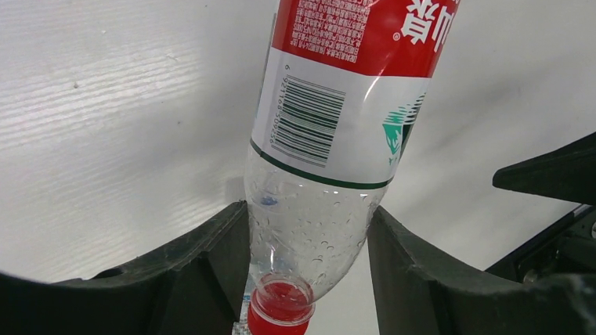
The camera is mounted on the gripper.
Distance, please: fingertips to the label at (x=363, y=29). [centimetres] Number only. 8.0
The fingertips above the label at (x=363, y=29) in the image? no
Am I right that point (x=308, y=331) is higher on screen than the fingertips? no
